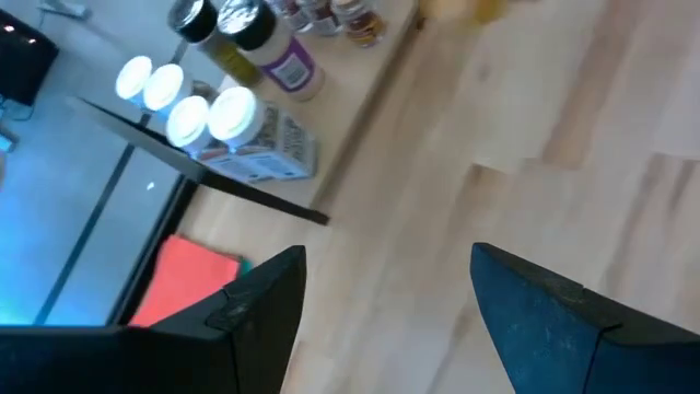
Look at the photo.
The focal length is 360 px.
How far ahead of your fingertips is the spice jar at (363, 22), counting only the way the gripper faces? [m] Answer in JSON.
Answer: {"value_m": 0.281}
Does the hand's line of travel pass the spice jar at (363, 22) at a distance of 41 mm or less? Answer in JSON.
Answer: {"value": false}
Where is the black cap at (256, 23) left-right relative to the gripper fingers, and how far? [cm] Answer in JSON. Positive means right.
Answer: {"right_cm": -8.9}
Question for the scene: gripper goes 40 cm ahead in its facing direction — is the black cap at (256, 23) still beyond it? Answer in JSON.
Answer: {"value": false}
